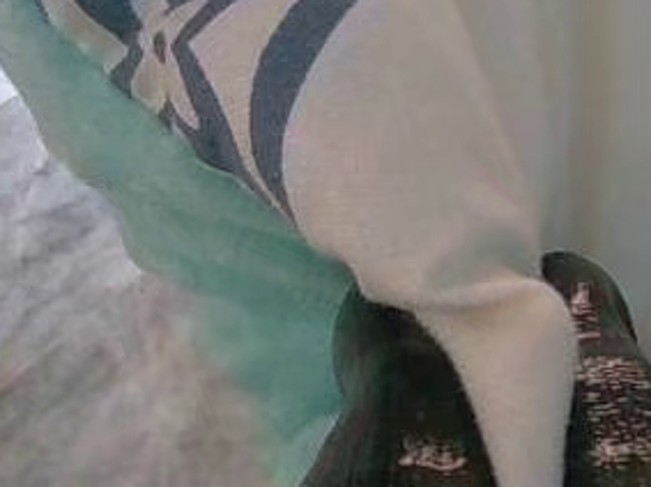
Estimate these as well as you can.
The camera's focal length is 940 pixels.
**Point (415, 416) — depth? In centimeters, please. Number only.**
6.4

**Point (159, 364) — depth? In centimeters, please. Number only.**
102.2

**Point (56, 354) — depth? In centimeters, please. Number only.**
99.3

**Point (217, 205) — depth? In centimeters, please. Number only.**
11.7

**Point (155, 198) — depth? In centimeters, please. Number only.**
12.8

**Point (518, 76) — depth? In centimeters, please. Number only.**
9.9

